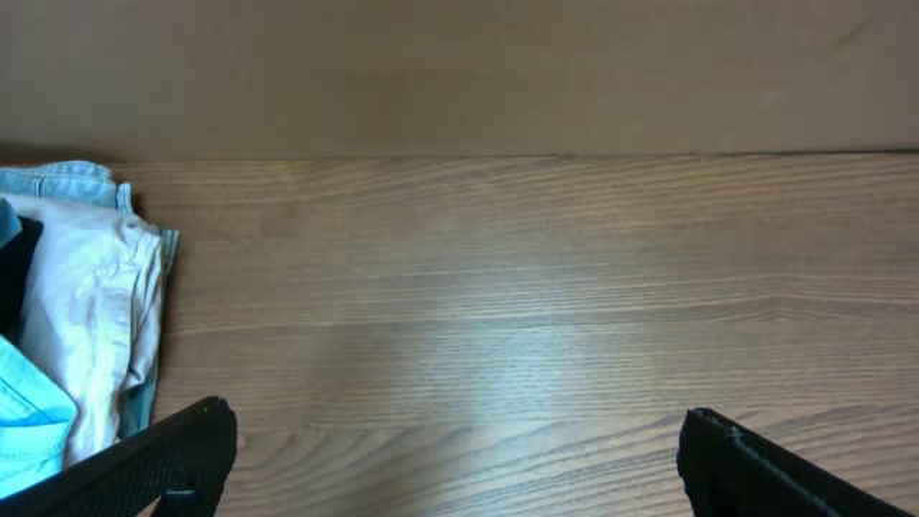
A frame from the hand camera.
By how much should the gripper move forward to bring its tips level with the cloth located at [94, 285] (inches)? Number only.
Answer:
8.4
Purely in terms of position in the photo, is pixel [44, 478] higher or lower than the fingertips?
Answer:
Lower
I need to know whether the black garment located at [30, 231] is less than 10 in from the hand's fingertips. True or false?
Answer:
False
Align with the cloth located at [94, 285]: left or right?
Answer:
left
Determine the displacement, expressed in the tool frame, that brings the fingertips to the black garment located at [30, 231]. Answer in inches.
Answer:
12.2 left, then 2.2 down, then 9.3 forward
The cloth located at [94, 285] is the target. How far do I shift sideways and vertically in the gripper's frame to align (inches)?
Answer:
10.2 left, then 3.5 down
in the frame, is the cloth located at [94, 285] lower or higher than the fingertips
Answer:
Higher
